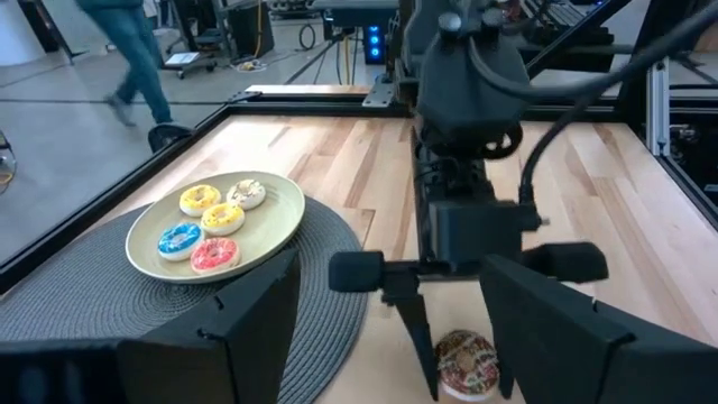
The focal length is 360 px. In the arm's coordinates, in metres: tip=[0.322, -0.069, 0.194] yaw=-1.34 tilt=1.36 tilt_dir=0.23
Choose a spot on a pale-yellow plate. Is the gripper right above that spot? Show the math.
Pale-yellow plate: at (275, 225)
Going straight down, the gripper lands: below the image
Gap right in the image ~ -0.114 m
Gap up in the image ~ 0.270 m
Image right, in the arm's axes = (cos(yaw), sin(yaw)) = (cos(-1.34), sin(-1.34)) = (0.229, -0.973)
Image up, in the arm's axes = (-sin(yaw), cos(yaw)) = (0.973, 0.229)
Move = gap right * image right + gap up * image up = -0.114 * (0.229, -0.973) + 0.270 * (0.973, 0.229) = (0.237, 0.173) m
Target = tip + move = (0.322, -0.069) + (0.237, 0.173) = (0.559, 0.104) m
Distance to move = sqrt(0.237**2 + 0.173**2) = 0.293 m
Lined up (within 0.02 m)? 0.293 >= 0.02, so no
